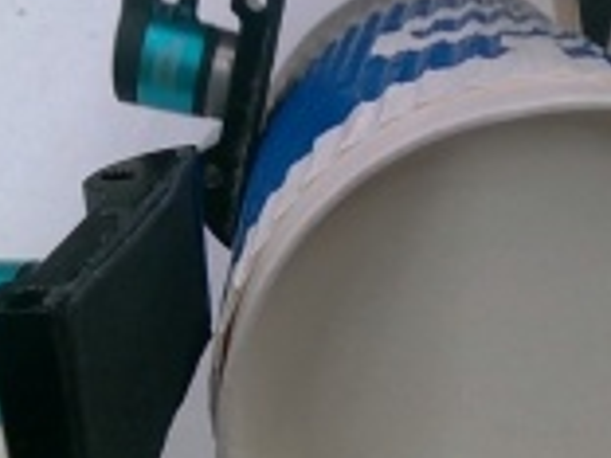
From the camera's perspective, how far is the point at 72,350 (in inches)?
2.90

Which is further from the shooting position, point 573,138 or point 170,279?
point 170,279

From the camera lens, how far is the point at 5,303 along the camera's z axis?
7.5 cm

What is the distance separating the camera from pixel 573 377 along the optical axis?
80mm

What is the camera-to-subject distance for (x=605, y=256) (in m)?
0.076

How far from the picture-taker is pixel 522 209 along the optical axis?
0.246 ft

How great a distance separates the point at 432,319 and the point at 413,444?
1.3cm

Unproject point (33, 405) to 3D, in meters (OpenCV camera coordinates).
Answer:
(-0.023, 0.015, 0.075)

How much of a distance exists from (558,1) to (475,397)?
281 millimetres

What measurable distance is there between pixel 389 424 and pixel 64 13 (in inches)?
10.43

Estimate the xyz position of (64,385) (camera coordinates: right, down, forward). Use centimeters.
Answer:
(-2.0, 1.3, 7.4)

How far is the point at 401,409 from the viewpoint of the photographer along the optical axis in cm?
8.1

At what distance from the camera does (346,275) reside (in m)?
0.078

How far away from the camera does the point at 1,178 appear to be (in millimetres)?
275

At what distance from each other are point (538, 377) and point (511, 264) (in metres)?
0.012

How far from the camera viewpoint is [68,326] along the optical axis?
0.239ft

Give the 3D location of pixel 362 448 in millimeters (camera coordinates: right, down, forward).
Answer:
(6, 21, 82)
